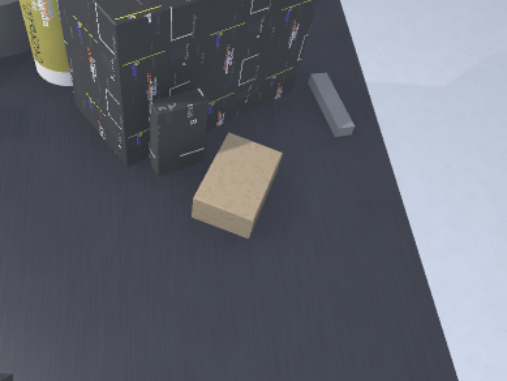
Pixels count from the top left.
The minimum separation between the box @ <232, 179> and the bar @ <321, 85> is 7.6 centimeters.
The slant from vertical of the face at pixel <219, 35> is 0°.
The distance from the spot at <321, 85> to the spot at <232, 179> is 16.2 centimeters.
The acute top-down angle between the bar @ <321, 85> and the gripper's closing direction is 67°.
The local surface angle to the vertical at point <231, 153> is 90°.
